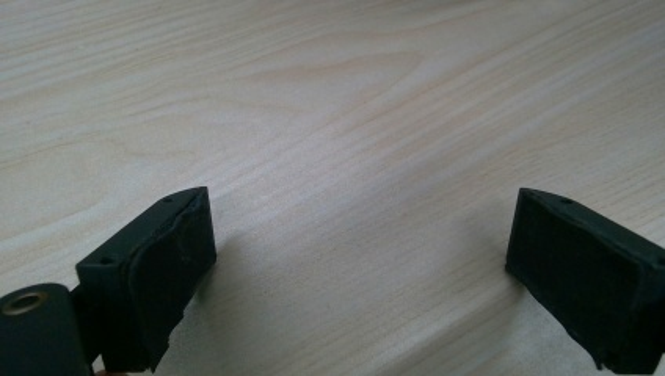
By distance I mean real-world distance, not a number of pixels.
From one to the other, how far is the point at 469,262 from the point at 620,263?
0.042 m

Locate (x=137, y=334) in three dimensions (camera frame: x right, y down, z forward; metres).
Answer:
(-0.035, 0.026, 0.061)

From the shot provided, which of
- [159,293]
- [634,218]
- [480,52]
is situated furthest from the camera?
[480,52]

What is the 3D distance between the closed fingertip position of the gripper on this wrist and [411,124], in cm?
3.7

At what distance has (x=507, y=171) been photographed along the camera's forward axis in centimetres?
11.5

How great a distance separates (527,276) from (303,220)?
0.205ft

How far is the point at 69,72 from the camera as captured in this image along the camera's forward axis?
0.437 ft

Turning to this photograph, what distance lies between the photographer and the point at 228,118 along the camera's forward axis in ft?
0.405

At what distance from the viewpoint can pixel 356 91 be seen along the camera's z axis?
0.426ft

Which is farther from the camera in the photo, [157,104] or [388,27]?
[388,27]

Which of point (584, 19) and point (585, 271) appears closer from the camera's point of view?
point (585, 271)

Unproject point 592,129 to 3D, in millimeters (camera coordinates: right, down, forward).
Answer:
(94, -21, 123)

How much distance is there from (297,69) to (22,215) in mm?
104

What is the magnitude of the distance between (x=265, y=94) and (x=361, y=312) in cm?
8.5

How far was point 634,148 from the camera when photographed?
0.119 metres

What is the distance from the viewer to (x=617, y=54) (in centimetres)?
14.0

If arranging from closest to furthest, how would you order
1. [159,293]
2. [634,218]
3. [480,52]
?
[159,293]
[634,218]
[480,52]

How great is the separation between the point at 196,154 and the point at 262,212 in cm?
3.3

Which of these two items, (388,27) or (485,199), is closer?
(485,199)

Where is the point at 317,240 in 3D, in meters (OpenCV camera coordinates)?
(-0.005, 0.016, 0.103)

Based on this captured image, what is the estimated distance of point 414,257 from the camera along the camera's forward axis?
101mm

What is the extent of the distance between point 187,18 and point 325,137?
8.8 centimetres

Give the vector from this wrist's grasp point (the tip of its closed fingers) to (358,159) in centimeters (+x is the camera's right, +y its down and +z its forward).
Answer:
(-0.1, -1.7, 0.3)

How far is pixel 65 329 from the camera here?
5.1 centimetres

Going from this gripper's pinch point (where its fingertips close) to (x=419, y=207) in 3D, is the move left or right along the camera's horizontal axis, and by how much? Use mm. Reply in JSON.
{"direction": "right", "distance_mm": 18}

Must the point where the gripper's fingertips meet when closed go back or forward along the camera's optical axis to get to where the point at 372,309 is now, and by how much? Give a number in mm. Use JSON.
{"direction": "back", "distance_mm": 19}

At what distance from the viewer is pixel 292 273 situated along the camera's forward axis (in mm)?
99
